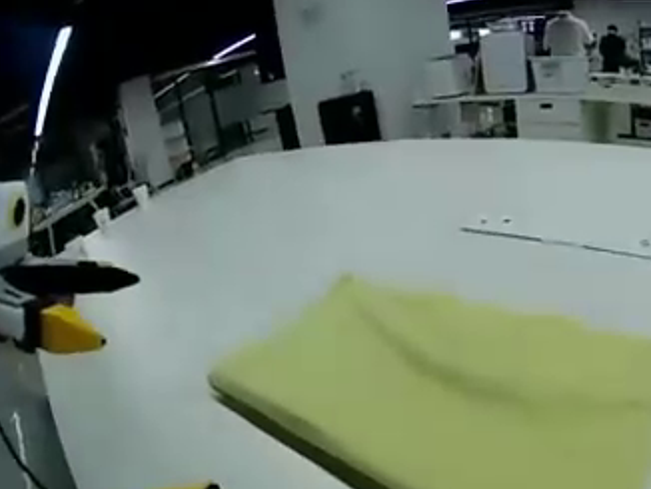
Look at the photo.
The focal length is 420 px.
The spot at column 584, row 314 or the folded yellow garment at column 466, row 412: which one is farther away from the camera?
The spot at column 584, row 314 is the more distant one.

The spot at column 306, row 6 is how far from the camera?
It's 289.7 centimeters away.

Could you figure out which of the spot at column 274, row 286 and the spot at column 292, row 80 is farther away?
The spot at column 292, row 80 sits farther back.

Between the spot at column 444, row 258 and the spot at column 476, row 174, which is nearer the lens?
The nearer one is the spot at column 444, row 258.

